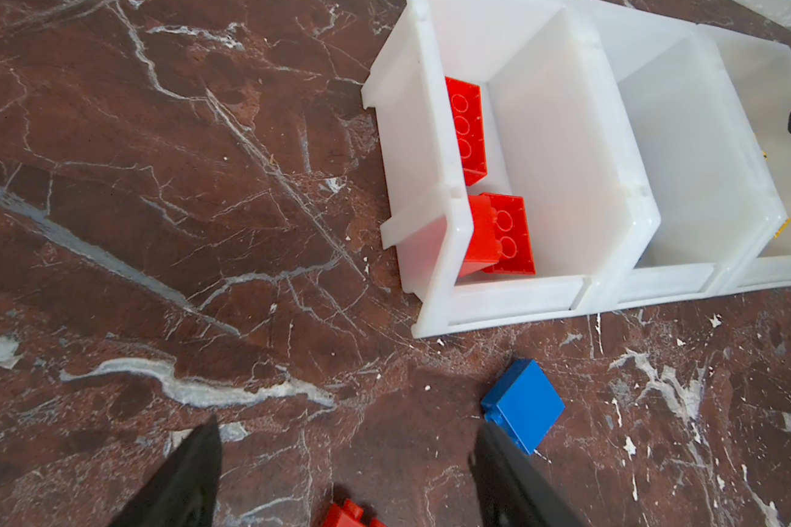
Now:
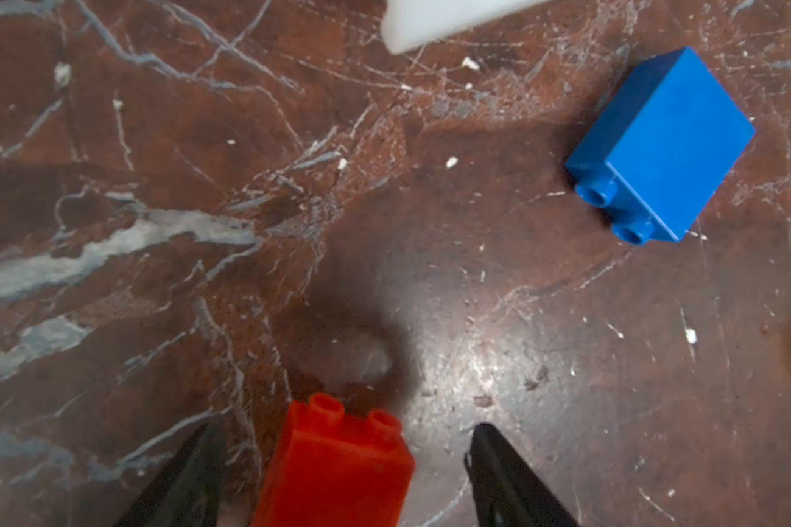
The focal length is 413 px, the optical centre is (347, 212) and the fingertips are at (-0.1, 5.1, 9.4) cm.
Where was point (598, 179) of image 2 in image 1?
[494, 413]
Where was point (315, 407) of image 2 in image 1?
[348, 505]
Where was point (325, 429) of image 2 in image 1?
[353, 518]
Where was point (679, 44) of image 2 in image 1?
[533, 355]
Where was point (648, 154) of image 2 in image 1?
[516, 406]
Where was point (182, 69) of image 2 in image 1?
[320, 316]
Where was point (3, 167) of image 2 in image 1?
[238, 342]
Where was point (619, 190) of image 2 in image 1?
[503, 421]
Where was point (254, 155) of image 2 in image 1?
[341, 362]
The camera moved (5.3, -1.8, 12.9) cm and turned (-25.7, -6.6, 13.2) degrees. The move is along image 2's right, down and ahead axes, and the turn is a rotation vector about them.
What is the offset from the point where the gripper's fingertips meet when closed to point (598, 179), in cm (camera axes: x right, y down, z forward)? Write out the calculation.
In image 1: (494, 413)
Lens distortion: small
With the camera's turn undone = (494, 413) rotated by (25.7, 6.6, -13.2) degrees = (555, 178)
Parallax in x = 555 - 598 = -43 px
Pixels from centre = 555 - 347 = 208 px
Depth = (focal length * move right - pixels from centre * move ahead) / parallax = (413 * 5.3 - 208 * 12.9) / (-43) = (2188.9 - 2683.2) / (-43) = -494.3 / (-43) = 11.5 cm
Right of the camera = (x - centre x) * depth / focal length = (598 - 347) * 11.5 / 413 = 7.0 cm
Down from the camera = (y - centre y) * depth / focal length = (179 - 212) * 11.5 / 413 = -0.9 cm
Offset = (right, down, depth) - fingertips = (7.0, -0.9, 11.5) - (-0.1, 5.1, 9.4) = (7.1, -6.0, 2.1) cm
Between the fingers? no
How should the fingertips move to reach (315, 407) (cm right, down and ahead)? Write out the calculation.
In image 1: (348, 505)
Lens distortion: small, but non-square pixels can throw off triangulation
Depth by eye ~ 10.1 cm
Right of the camera ~ -0.8 cm
Down from the camera ~ 4.5 cm
Offset = (right, down, depth) - fingertips = (-0.8, 4.5, 10.1) - (-0.1, 5.1, 9.4) = (-0.7, -0.6, 0.7) cm
Between the fingers? maybe
